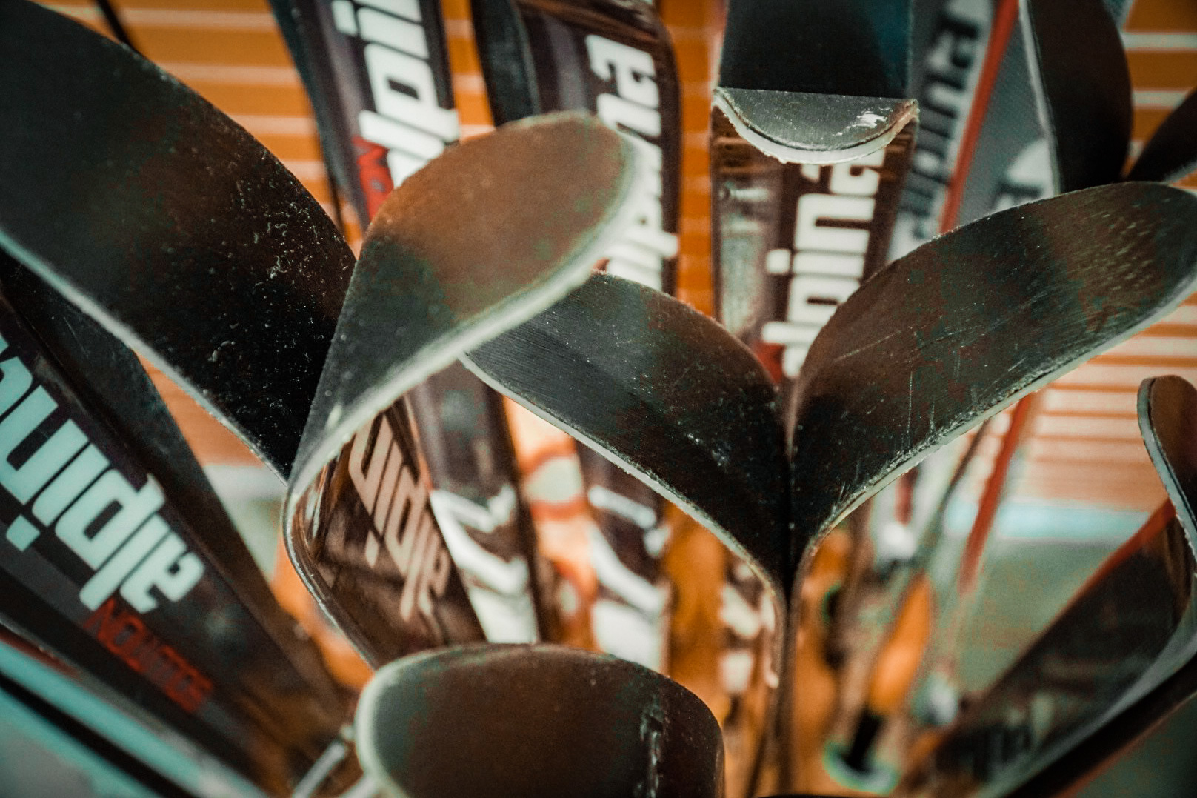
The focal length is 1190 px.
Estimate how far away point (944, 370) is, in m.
0.197
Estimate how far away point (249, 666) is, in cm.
28.9
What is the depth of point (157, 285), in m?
0.179
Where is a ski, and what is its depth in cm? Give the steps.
Position in the image: (535, 727)
Endpoints: (359, 716), (722, 738)
Size in pixels = sqrt((722 - 359)^2 + (738 - 716)^2) = 364 px
Actual size: about 6.0 cm
Depth = focal length * actual size / size in pixels = 1190 * 6.0 / 364 = 19.6 cm
